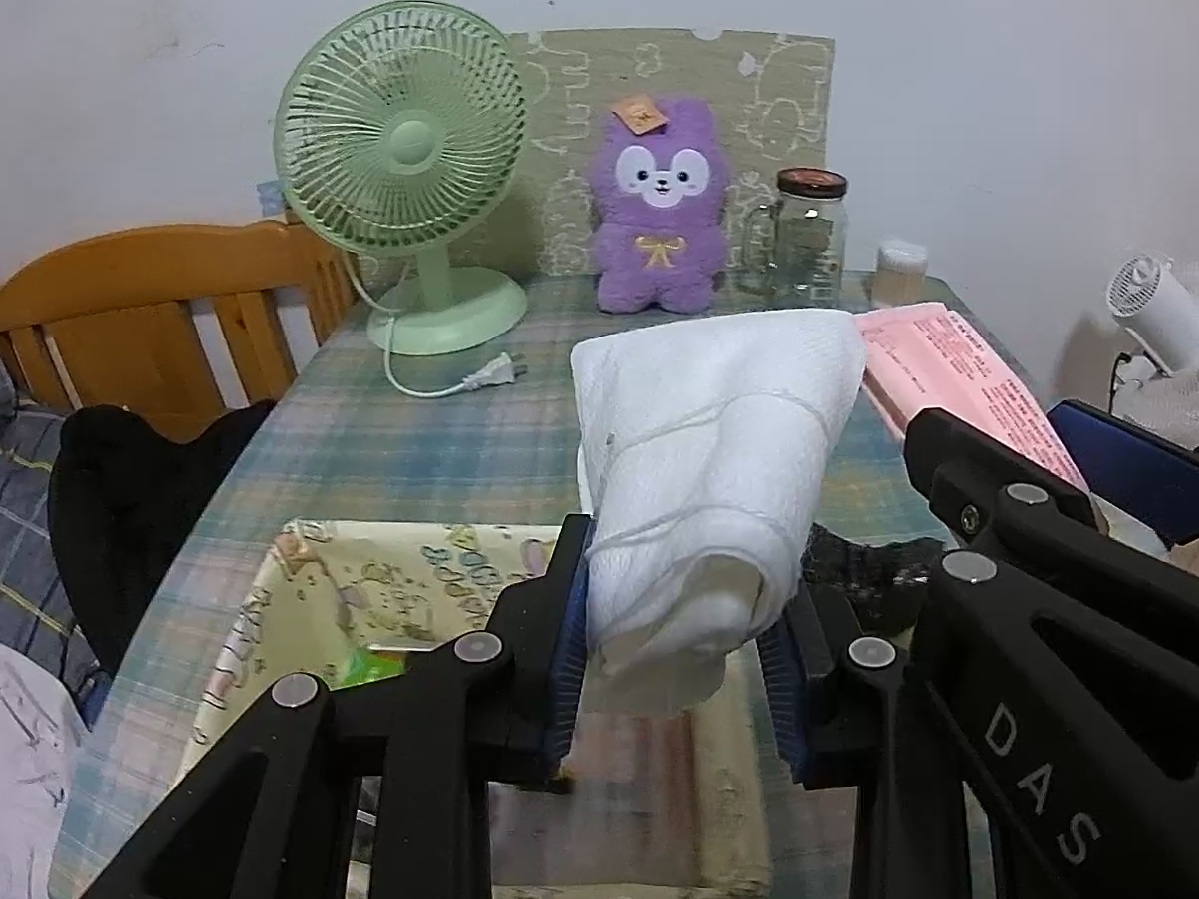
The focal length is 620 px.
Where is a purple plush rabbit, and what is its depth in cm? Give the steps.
Pixel: (658, 188)
Edge pixels: (595, 204), (722, 204)
Span in pixels = 722 - 595 = 127 px
Physical span ≈ 12.7 cm
Depth = focal length · physical span / span in pixels = 620 · 12.7 / 127 = 62.0 cm
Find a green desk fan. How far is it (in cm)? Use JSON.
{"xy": [398, 129], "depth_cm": 40.2}
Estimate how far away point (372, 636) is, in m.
0.267
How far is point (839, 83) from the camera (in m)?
0.603
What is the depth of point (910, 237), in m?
0.701
